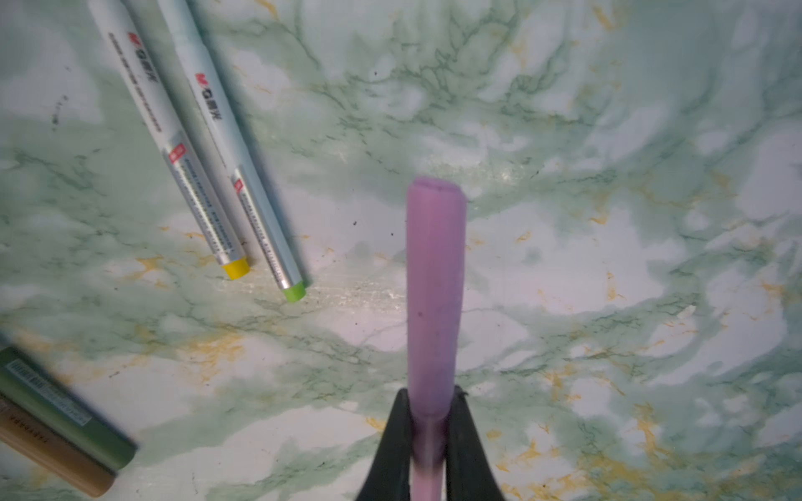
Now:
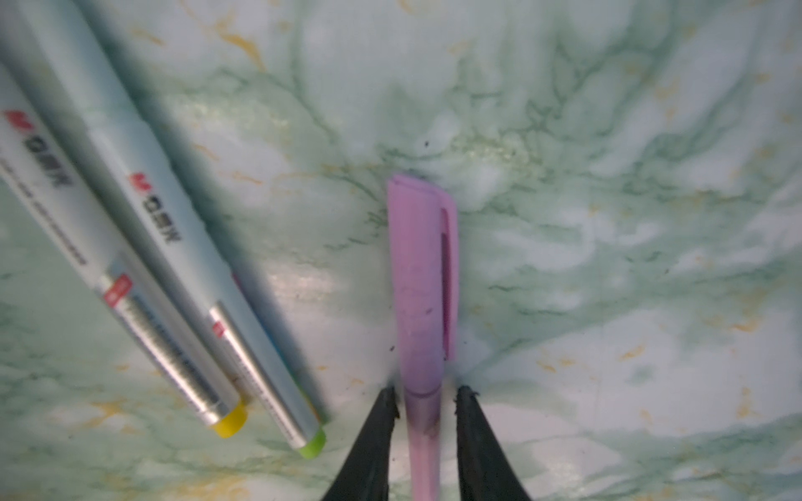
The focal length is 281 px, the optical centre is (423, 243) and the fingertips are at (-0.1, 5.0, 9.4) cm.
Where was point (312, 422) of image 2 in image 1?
[299, 279]
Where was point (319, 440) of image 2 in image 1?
[300, 291]
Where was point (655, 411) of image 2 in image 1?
[547, 290]
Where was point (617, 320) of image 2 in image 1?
[509, 208]
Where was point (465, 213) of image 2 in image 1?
[401, 122]
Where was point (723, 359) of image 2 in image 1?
[588, 246]
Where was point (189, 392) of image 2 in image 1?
[213, 234]
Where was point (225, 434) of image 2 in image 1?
[233, 275]
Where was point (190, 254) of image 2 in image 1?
[226, 130]
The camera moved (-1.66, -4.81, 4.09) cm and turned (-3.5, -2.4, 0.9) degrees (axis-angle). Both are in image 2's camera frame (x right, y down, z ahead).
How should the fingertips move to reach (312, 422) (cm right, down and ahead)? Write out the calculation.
In image 1: (299, 279)
Lens distortion: small
Without the rotation = (299, 279) rotated by (3.5, 2.4, -0.9) degrees = (314, 263)
Disparity in y = 263 - 422 = -159 px
Pixels from centre = 263 - 243 = 20 px
Depth = (focal length · move down - pixels from centre · move ahead) / disparity = (281 · (-4.81) - 20 · 4.09) / (-159) = (-1351.61 - 81.8) / (-159) = -1433.41 / (-159) = 9.0 cm
Right of the camera ≈ -3.6 cm
Down from the camera ≈ 5.4 cm
Offset = (right, down, depth) - fingertips = (-3.6, 5.4, 9.0) - (-0.1, 5.0, 9.4) = (-3.5, 0.4, -0.4) cm
Between the fingers? maybe
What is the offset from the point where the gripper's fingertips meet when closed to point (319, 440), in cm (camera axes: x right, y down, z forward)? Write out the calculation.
In image 1: (300, 291)
Lens distortion: small
Without the rotation = (300, 291) rotated by (3.5, 2.4, -0.9) degrees = (315, 275)
Disparity in y = 275 - 440 = -165 px
Pixels from centre = 275 - 243 = 32 px
Depth = (focal length · move down - pixels from centre · move ahead) / disparity = (281 · (-4.81) - 32 · 4.09) / (-165) = (-1351.61 - 130.88) / (-165) = -1482.49 / (-165) = 9.0 cm
Right of the camera ≈ -3.4 cm
Down from the camera ≈ 5.9 cm
Offset = (right, down, depth) - fingertips = (-3.4, 5.9, 9.0) - (-0.1, 5.0, 9.4) = (-3.3, 0.9, -0.4) cm
Between the fingers? maybe
